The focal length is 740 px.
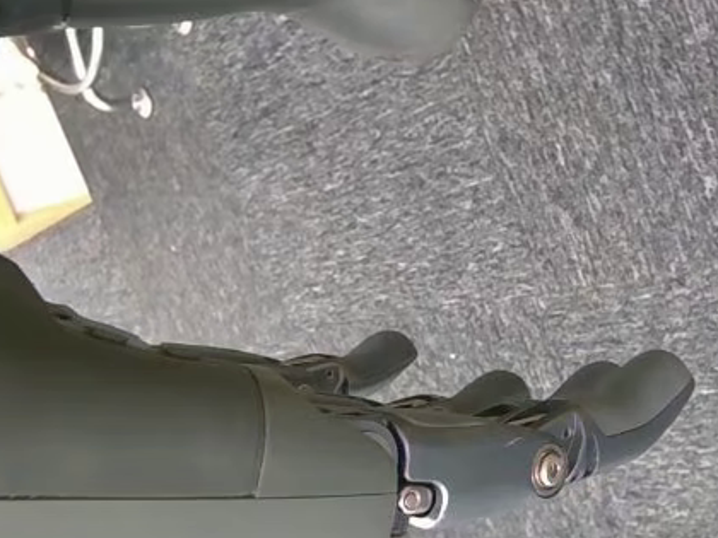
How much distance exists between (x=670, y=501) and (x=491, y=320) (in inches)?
11.13

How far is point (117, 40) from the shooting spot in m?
1.272

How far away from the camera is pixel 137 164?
1373 millimetres

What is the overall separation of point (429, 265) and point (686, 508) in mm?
403

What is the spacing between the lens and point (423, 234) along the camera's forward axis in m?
0.895

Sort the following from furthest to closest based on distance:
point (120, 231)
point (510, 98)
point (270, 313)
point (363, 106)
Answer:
point (120, 231) → point (270, 313) → point (363, 106) → point (510, 98)

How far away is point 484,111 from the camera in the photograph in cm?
75.8

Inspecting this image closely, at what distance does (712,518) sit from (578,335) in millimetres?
235

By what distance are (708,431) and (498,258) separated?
0.288 meters

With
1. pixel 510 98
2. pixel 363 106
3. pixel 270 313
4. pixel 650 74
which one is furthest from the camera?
pixel 270 313

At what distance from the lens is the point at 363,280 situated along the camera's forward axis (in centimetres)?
101.6

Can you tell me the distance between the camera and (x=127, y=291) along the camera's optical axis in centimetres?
161.2

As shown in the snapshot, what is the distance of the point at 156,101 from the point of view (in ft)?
4.097

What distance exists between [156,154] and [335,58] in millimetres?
518

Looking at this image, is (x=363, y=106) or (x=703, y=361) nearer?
(x=703, y=361)

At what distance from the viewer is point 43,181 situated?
162.0cm

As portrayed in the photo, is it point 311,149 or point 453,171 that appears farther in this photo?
point 311,149

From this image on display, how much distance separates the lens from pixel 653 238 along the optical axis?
65.9 cm

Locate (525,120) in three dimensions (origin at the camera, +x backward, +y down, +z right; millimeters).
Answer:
(-723, -150, 168)

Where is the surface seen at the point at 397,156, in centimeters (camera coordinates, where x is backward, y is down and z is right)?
(-88.1, -13.4, 4.9)

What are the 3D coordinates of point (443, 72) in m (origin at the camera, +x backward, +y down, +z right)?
(-0.781, -0.210, 0.092)

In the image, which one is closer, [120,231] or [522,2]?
[522,2]

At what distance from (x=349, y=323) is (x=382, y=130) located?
313 mm
